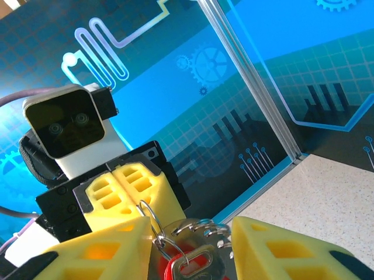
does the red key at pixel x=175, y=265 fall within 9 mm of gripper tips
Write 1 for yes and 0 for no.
0
